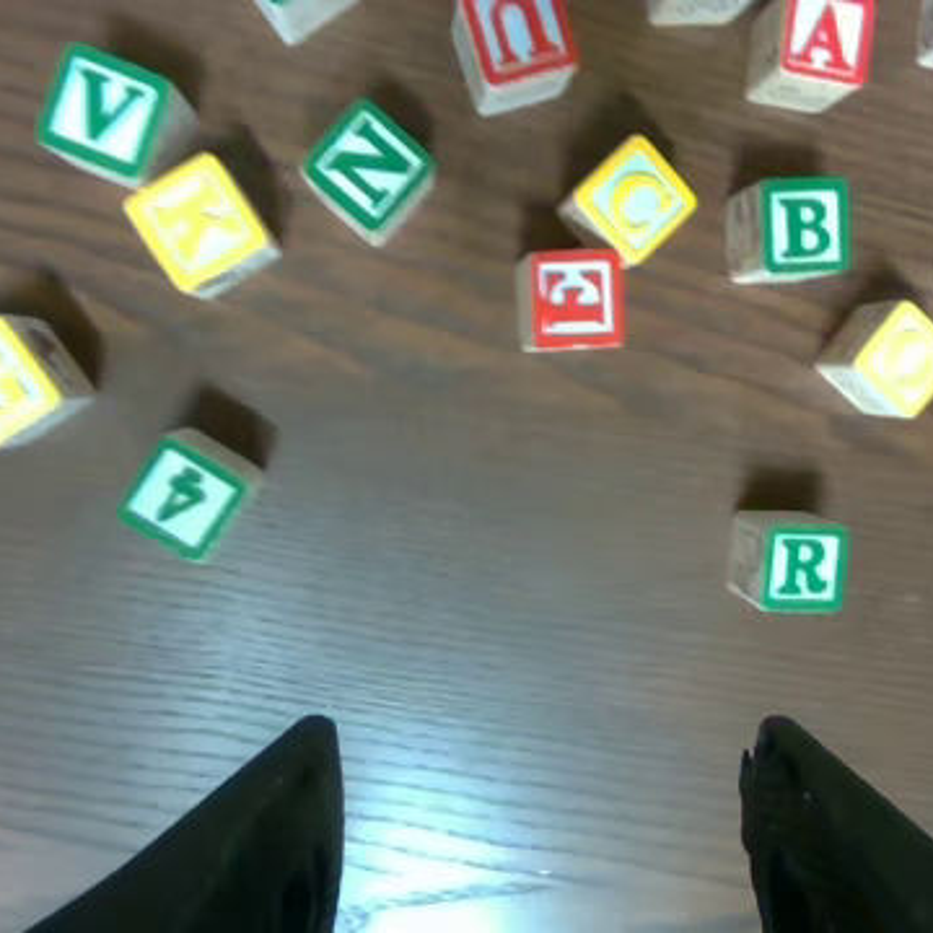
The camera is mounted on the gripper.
farther one between the green-framed cube near (120, 120) and the yellow block near (908, 361):
The yellow block
